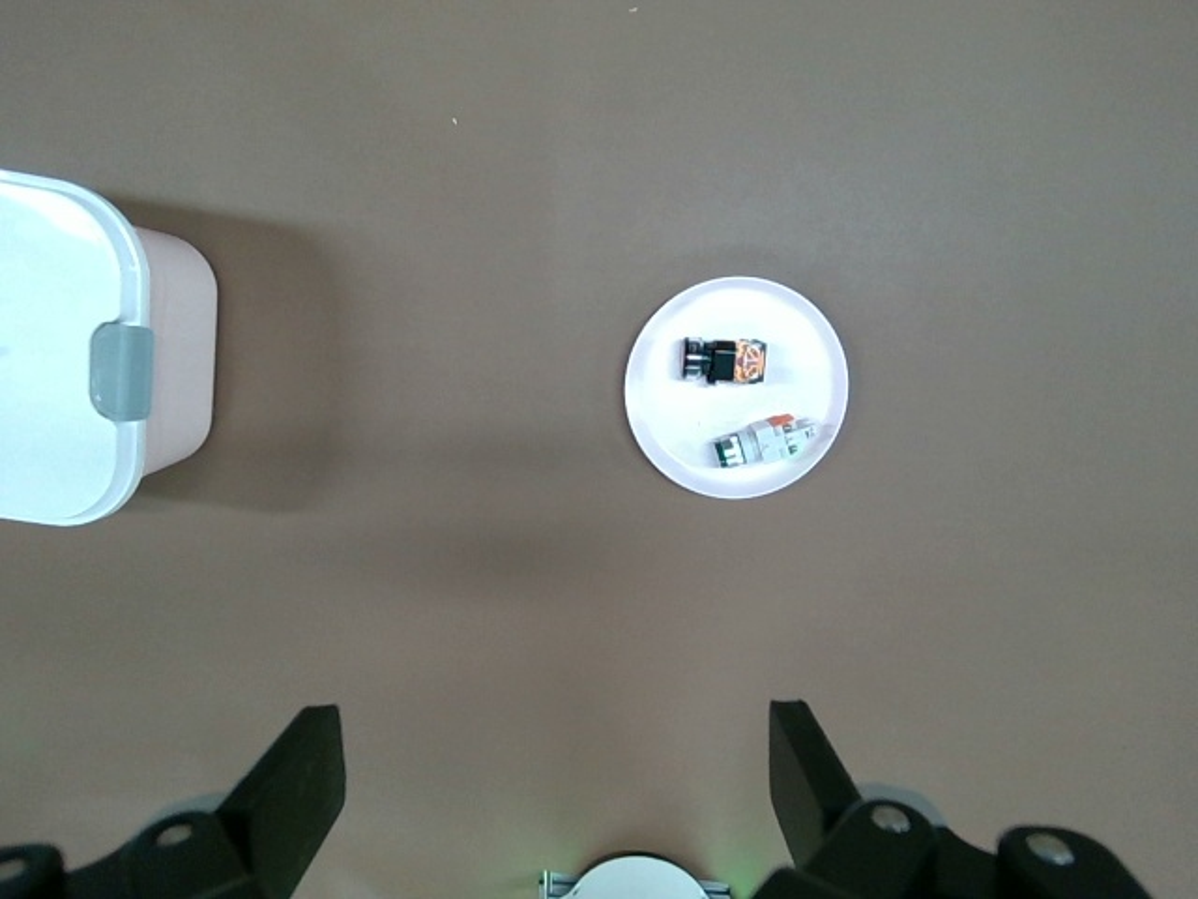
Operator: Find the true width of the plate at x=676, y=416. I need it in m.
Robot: 0.184 metres.
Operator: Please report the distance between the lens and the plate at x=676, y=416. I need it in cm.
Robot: 62.1 centimetres.
